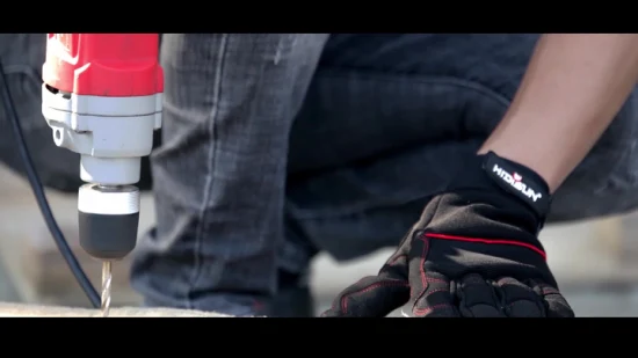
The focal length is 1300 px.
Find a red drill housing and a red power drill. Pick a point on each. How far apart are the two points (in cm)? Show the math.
Red drill housing: at (103, 64), depth ≈ 83.0 cm
Red power drill: at (104, 129), depth ≈ 82.9 cm
Offset across the image ≈ 4.1 cm
Depth offset = 83.0 − 82.9 = 0.1 cm
Total distance = √(offset across the image² + depth offset²) = √(4.1² + 0.1²) = 4.1 cm
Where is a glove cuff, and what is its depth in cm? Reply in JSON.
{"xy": [506, 181], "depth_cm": 91.9}
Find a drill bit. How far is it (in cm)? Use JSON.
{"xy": [106, 287], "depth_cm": 88.1}
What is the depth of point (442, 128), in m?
1.28
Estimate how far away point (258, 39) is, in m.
1.10
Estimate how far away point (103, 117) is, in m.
0.83
